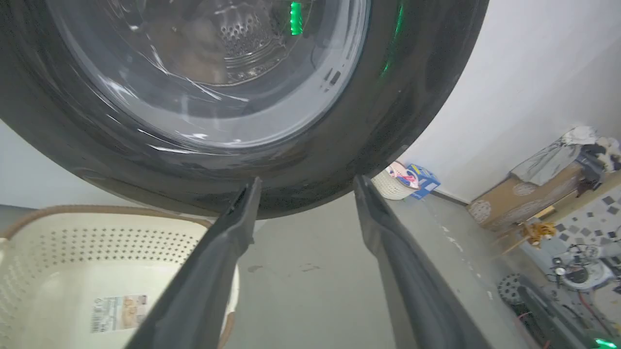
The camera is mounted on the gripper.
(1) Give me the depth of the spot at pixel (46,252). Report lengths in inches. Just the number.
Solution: 12.3
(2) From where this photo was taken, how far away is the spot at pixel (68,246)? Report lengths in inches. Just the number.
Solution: 13.6
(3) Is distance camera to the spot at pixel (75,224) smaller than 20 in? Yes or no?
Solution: yes
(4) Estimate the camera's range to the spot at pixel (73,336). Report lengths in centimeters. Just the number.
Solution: 34.4
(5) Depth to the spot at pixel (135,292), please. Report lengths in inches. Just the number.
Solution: 17.0
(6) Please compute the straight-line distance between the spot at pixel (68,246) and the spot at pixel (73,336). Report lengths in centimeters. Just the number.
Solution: 14.5
